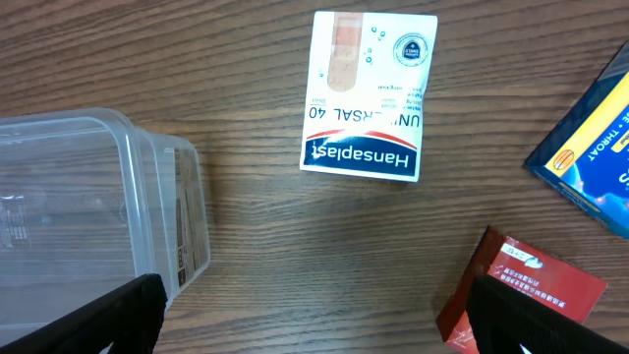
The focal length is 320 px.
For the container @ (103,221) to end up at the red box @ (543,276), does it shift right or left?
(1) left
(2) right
2

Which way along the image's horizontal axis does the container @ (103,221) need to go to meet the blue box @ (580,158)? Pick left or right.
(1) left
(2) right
2

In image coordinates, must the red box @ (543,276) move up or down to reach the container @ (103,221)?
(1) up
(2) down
1

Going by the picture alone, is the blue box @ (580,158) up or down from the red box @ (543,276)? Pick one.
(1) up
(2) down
1

